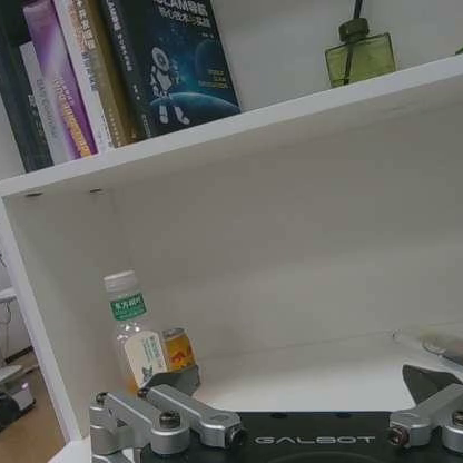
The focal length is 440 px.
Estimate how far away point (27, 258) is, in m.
0.53
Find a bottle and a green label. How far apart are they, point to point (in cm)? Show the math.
Bottle: at (139, 350), depth ≈ 53.5 cm
Green label: at (127, 308), depth ≈ 53.9 cm
Difference in the image plane ≈ 5.3 cm
Depth difference = 53.9 − 53.5 = 0.4 cm
Total distance = √(difference in the image plane² + depth difference²) = √(5.3² + 0.4²) = 5.3 cm
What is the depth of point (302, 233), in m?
0.69
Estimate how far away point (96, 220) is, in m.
0.67
